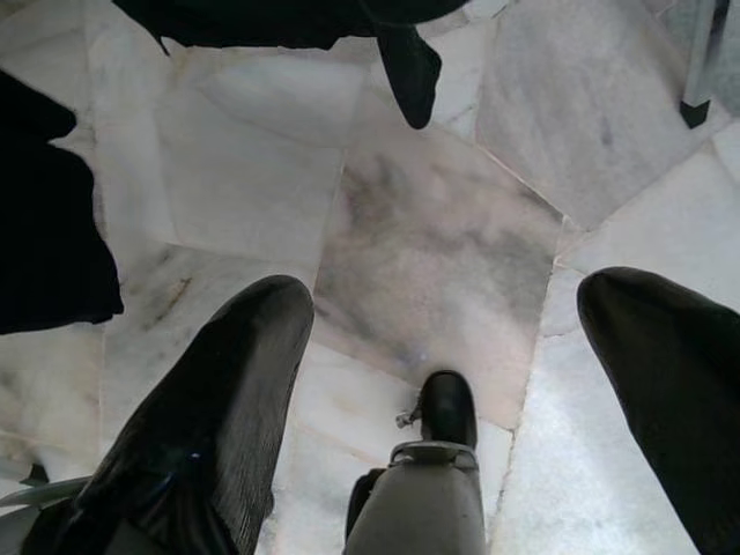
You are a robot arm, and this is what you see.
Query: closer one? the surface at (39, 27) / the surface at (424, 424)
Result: the surface at (424, 424)
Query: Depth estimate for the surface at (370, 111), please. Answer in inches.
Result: 26.4 inches
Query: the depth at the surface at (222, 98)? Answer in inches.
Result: 28.2 inches
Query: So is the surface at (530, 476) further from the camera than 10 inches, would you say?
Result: yes
